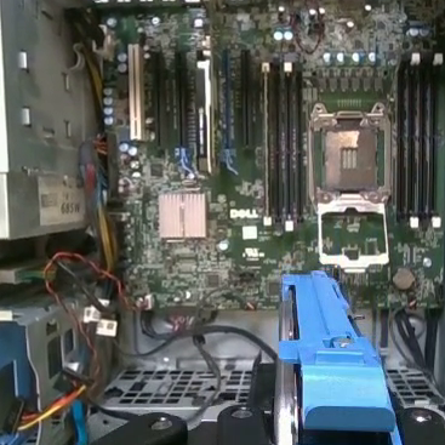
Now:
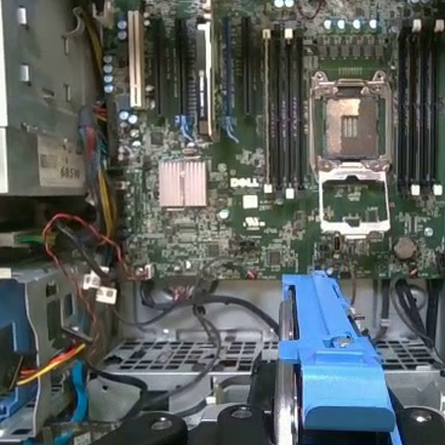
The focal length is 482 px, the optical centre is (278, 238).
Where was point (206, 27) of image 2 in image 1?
[206, 65]
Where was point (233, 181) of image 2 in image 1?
[232, 212]
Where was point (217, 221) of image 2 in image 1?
[217, 252]
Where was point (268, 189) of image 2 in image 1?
[267, 221]
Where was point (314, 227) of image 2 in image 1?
[313, 258]
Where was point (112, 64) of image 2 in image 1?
[112, 96]
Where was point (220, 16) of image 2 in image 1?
[219, 51]
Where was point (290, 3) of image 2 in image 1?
[289, 35]
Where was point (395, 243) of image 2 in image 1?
[394, 273]
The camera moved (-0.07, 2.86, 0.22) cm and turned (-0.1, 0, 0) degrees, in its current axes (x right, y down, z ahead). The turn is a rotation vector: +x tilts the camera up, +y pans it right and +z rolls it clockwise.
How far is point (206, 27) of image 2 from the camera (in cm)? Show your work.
Match in image 1: (206, 65)
Lens distortion: small
With the camera's turn undone = (206, 65) rotated by (0.1, 0, 0) degrees = (206, 64)
Shift in y = 64 - 27 = 37 px
Pixels from centre = 64 - 238 = -174 px
Depth = (focal length * move down - pixels from centre * move ahead) / shift = (482 * 2.86 - (-174) * 0.22) / 37 = (1378.52 - (-38.28)) / 37 = 1416.8 / 37 = 38.3 cm
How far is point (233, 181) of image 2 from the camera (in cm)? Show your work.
Match in image 1: (232, 212)
Lens distortion: small
With the camera's turn undone = (232, 212) rotated by (0.1, 0, 0) degrees = (232, 211)
Shift in y = 211 - 181 = 30 px
Pixels from centre = 211 - 238 = -27 px
Depth = (focal length * move down - pixels from centre * move ahead) / shift = (482 * 2.86 - (-27) * 0.22) / 30 = (1378.52 - (-5.94)) / 30 = 1384.46 / 30 = 46.1 cm
